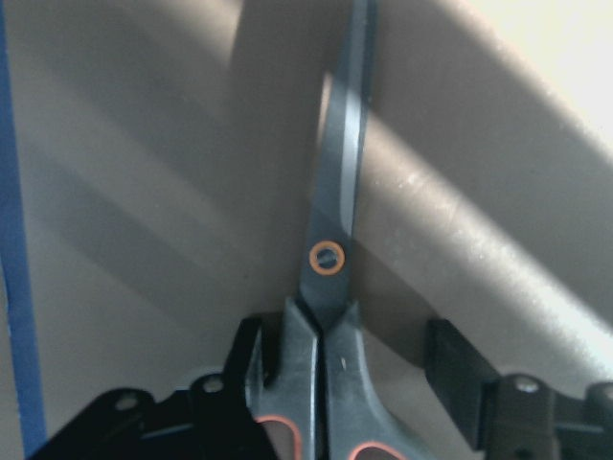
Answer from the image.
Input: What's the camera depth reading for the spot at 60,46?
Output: 138 mm
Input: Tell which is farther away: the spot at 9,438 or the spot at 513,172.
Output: the spot at 9,438
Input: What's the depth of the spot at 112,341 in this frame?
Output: 154 mm
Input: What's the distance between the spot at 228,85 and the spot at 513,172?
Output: 91 mm
